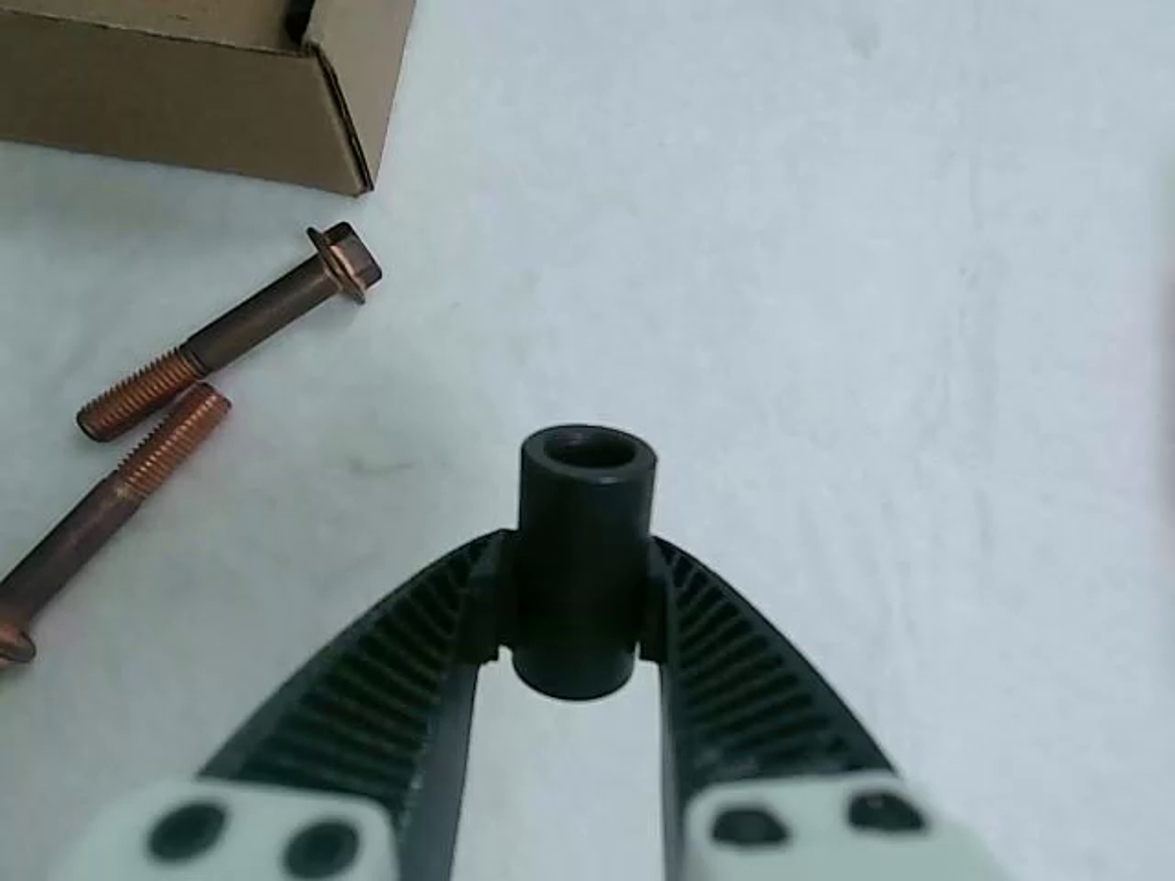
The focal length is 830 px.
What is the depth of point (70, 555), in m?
0.177
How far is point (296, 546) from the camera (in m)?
0.190
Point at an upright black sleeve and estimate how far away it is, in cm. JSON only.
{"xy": [584, 498], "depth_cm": 11.6}
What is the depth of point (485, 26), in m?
0.223
